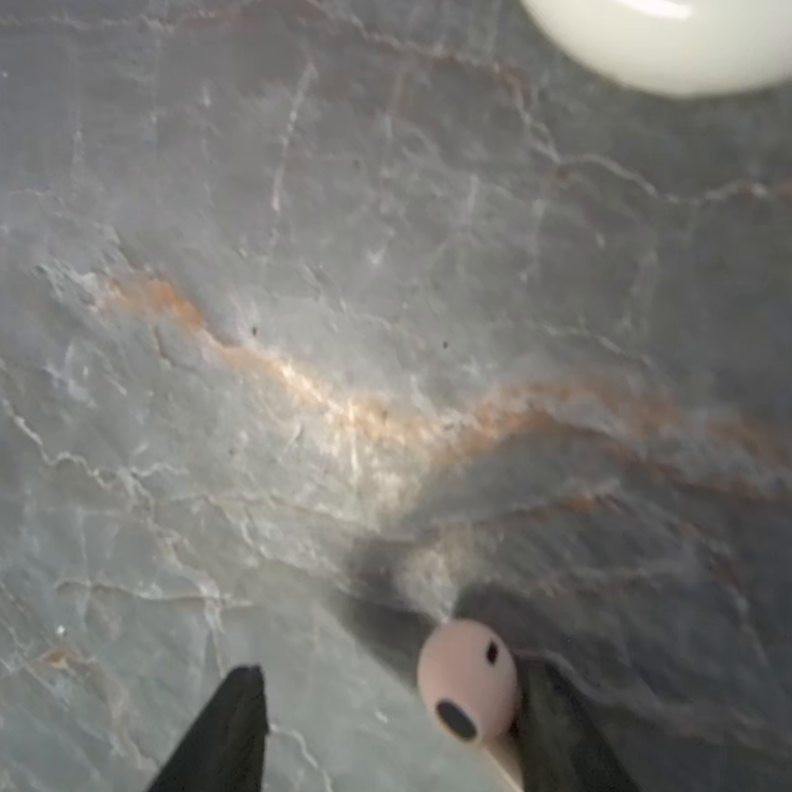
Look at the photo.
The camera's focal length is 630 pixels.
Edge to edge, the pale pink earbud spans 14mm.
